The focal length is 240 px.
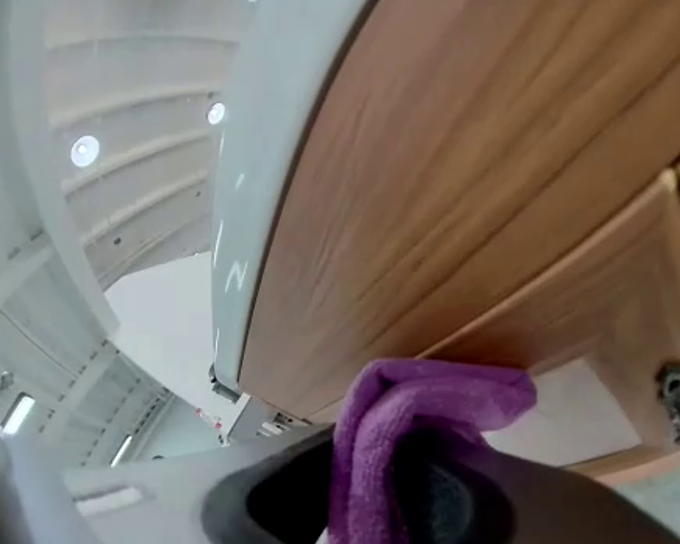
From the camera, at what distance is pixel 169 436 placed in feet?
12.70

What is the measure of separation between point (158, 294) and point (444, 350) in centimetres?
426.0

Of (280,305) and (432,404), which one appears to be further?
(280,305)

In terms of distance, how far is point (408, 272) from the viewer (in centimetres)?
8.4

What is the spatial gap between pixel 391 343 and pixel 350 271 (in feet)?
0.13

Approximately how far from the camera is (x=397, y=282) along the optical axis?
88mm

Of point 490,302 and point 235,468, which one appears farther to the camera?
point 490,302

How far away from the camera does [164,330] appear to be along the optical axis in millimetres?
2811

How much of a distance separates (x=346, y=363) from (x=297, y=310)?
3.9cm

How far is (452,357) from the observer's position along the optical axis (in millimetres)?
96

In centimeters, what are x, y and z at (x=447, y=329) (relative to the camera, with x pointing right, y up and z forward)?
(4.5, -2.3, 9.0)

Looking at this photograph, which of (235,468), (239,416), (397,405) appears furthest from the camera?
(239,416)

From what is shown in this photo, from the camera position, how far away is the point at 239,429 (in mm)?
694

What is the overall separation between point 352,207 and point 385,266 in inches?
0.97

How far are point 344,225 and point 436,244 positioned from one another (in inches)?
1.35

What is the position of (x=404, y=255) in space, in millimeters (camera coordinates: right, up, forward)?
(22, 6, 81)

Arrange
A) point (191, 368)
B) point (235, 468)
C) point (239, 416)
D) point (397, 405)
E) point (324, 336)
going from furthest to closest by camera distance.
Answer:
1. point (191, 368)
2. point (239, 416)
3. point (324, 336)
4. point (397, 405)
5. point (235, 468)

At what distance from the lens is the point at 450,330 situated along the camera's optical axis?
9.0 centimetres

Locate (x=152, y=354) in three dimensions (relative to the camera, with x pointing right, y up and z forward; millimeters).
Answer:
(-2352, -928, 2435)

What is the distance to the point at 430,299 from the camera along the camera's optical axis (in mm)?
87

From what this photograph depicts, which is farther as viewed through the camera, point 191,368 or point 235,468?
point 191,368

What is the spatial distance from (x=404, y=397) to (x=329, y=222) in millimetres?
74

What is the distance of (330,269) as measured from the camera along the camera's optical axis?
0.10 meters
